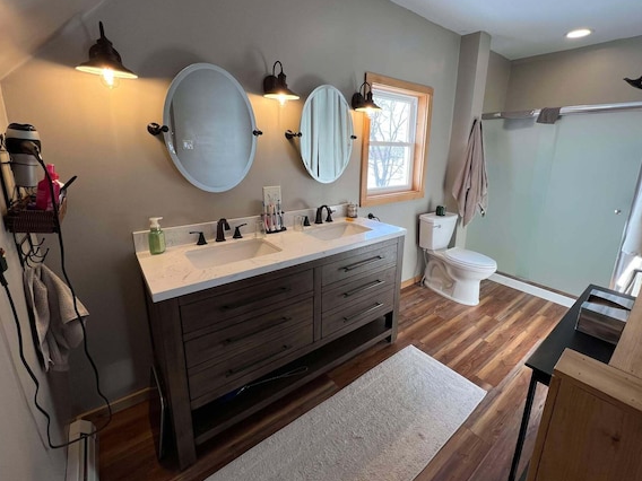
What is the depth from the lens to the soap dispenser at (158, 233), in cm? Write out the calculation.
Edge pixels: (154, 216), (158, 254)
True size across the line of sight ≈ 19.0 cm
Apparent size = √((158 − 154)² + (254 − 216)²) = 38 px
Focal length ≈ 290 px
Distance from the camera = focal length × true size / apparent size = 290 × 19.0 / 38 = 145.0 cm
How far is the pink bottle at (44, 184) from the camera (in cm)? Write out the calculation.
Edge pixels: (52, 163), (45, 210)
True size across the line of sight ≈ 15.4 cm
Apparent size = √((52 − 45)² + (210 − 163)²) = 48 px
Distance from the camera = focal length × true size / apparent size = 290 × 15.4 / 48 = 93.0 cm
